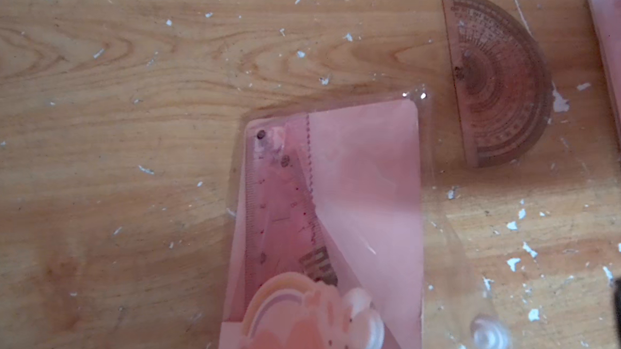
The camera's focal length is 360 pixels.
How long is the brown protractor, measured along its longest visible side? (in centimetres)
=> 9.1 cm.
